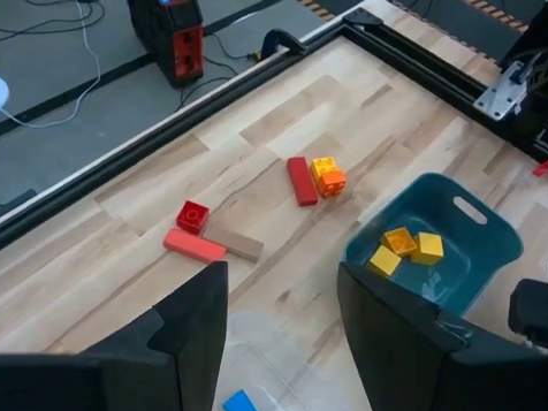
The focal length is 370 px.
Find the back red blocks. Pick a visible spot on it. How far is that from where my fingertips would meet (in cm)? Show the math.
Where the fingertips would meet: pixel (285, 276), depth ≈ 11.0 cm
Back red blocks: pixel (192, 230), depth ≈ 47.5 cm
Forward = object depth - fingertip depth = 47.5 - 11.0 = 36.5 cm
Right of the fingertips ≈ -8.4 cm
Down from the fingertips ≈ 0.6 cm
Total distance = √(forward² + right² + down²) = √(36.5² + (-8.4)² + 0.6²) = 37.5 cm
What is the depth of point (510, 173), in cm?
59.6
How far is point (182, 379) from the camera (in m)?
0.061
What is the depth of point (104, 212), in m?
0.488
